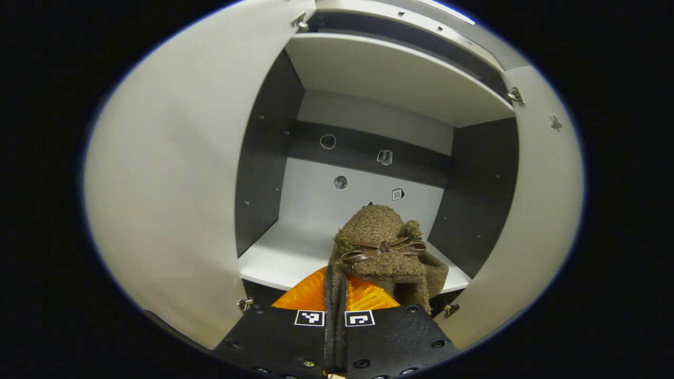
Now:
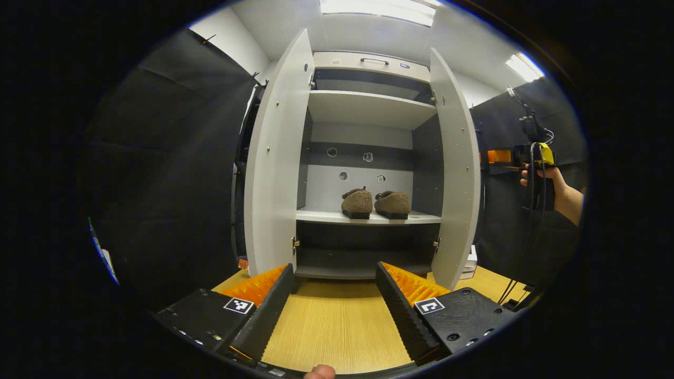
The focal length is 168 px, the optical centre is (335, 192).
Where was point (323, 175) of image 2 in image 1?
[308, 176]
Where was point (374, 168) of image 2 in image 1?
[390, 175]
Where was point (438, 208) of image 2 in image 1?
[469, 262]
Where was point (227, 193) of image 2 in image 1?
hidden
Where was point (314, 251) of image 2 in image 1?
hidden
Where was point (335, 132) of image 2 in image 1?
[338, 110]
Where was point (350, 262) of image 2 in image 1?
hidden
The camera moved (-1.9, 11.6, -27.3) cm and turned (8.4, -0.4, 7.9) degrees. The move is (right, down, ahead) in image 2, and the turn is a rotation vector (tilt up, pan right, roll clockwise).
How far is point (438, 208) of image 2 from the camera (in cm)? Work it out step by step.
In image 1: (469, 262)
Lens distortion: too large to triangulate
Depth by eye ≈ 51.6 cm
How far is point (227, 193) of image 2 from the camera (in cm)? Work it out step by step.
In image 1: hidden, so can't triangulate
Depth by eye ≈ 90.6 cm
